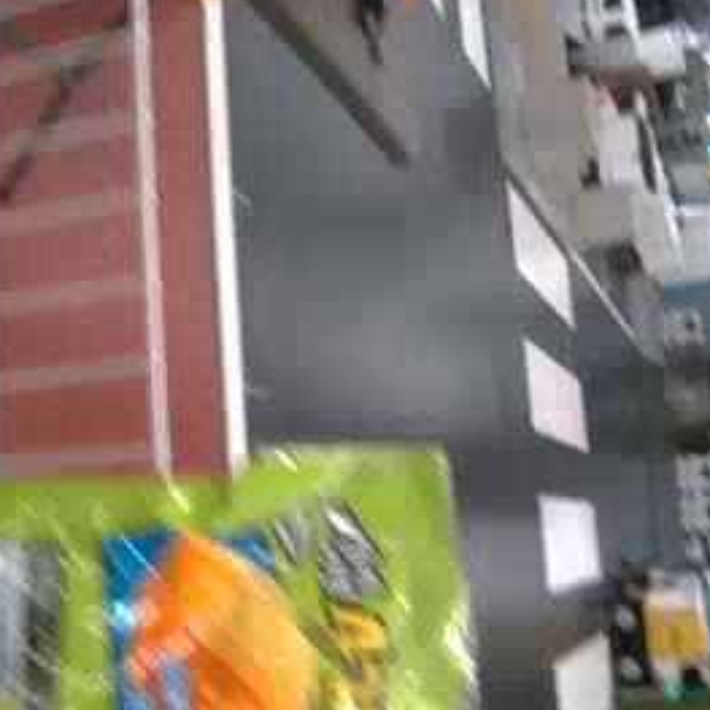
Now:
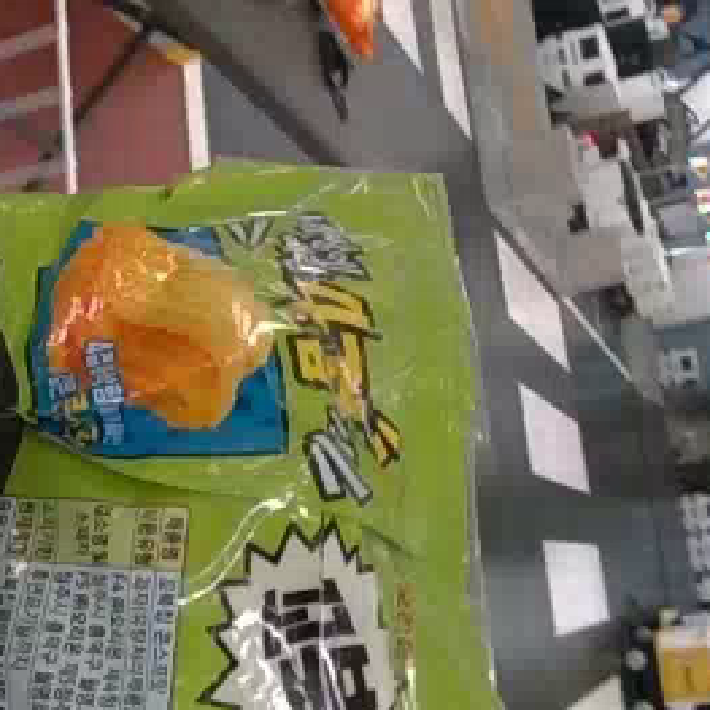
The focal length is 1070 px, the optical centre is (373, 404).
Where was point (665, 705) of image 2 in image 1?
[650, 663]
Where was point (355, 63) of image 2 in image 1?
[389, 5]
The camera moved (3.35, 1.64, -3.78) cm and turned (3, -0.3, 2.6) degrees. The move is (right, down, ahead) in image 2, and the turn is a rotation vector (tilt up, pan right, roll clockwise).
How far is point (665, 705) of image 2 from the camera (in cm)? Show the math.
Same point in image 1: (650, 663)
Lens distortion: small
Without the rotation = (650, 663) rotated by (-3, 0.3, -2.6) degrees = (673, 710)
Parallax in x = 673 - 665 = 8 px, too small to triangulate
Estimated depth ~ 639.1 cm
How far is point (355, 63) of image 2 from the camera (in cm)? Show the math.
Same point in image 1: (389, 5)
Lens distortion: small
Without the rotation = (389, 5) rotated by (-3, 0.3, -2.6) degrees = (378, 67)
Parallax in x = 378 - 355 = 23 px
Pixels from centre = 378 - 373 = 5 px
Depth = (focal length * move right - pixels from centre * move ahead) / parallax = (1070 * 3.35 - 5 * (-3.78)) / 23 = (3584.5 - (-18.9)) / 23 = 3603.4 / 23 = 156.7 cm
